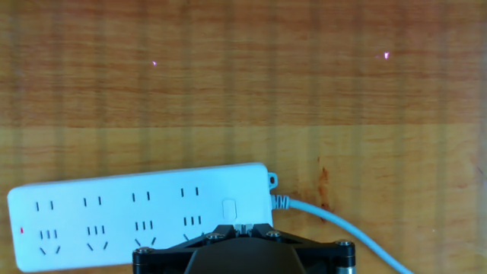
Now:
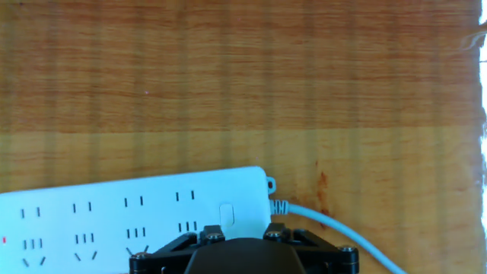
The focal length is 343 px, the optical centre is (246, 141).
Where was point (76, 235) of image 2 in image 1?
[88, 227]
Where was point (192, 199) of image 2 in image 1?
[197, 195]
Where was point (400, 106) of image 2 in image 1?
[405, 103]
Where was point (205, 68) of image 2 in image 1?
[209, 63]
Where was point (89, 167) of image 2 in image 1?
[98, 160]
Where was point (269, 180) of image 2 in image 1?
[271, 176]
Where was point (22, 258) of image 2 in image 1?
[39, 247]
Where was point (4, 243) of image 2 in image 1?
[21, 233]
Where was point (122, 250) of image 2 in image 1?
[131, 241]
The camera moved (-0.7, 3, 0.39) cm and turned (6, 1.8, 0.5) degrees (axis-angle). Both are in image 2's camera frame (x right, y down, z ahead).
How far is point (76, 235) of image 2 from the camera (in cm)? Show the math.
Same point in image 1: (88, 227)
Lens distortion: small
Without the rotation = (88, 227) rotated by (-6, -1.8, -0.5) degrees = (70, 270)
Disparity in y = 270 − 235 = 35 px
Pixels from centre = 270 − 141 = 129 px
Depth = (focal length × move down − pixels from centre × move ahead) ÷ disparity = (343 × 3 − 129 × 0.39) ÷ 35 = (1029 − 50.31) ÷ 35 = 978.69 ÷ 35 = 28.0 cm
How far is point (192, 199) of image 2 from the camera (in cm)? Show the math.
Same point in image 1: (197, 195)
Lens distortion: small
Without the rotation = (197, 195) rotated by (-6, -1.8, -0.5) degrees = (185, 233)
Disparity in y = 233 − 199 = 34 px
Pixels from centre = 233 − 141 = 92 px
Depth = (focal length × move down − pixels from centre × move ahead) ÷ disparity = (343 × 3 − 92 × 0.39) ÷ 34 = (1029 − 35.88) ÷ 34 = 993.12 ÷ 34 = 29.2 cm
